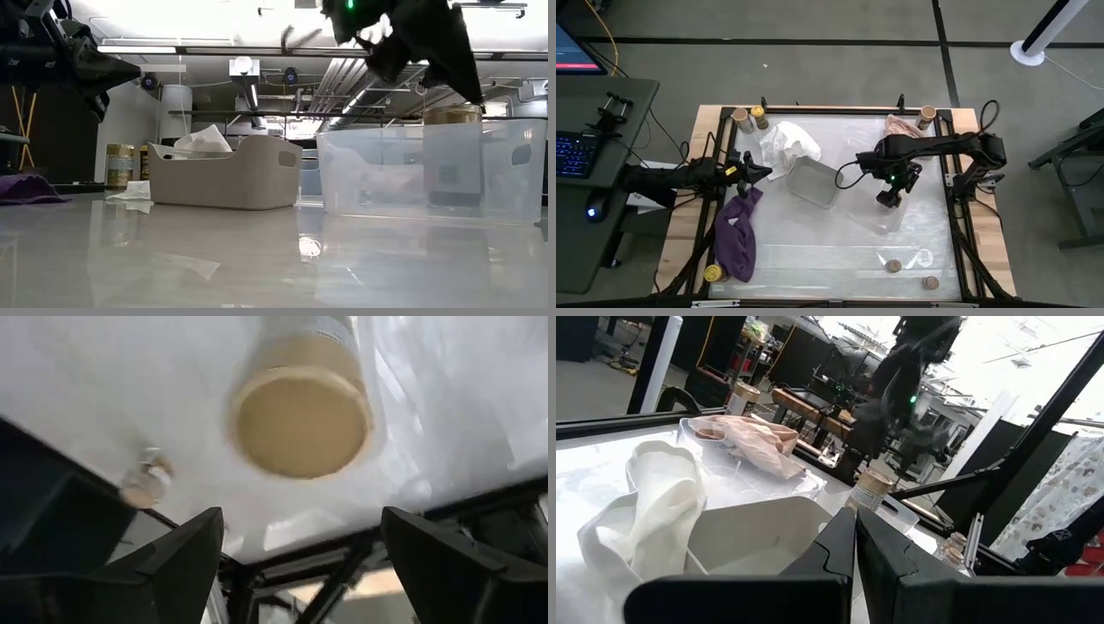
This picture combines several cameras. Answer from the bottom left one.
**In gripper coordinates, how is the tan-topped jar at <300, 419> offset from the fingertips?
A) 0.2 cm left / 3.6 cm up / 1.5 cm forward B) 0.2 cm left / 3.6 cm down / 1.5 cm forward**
A

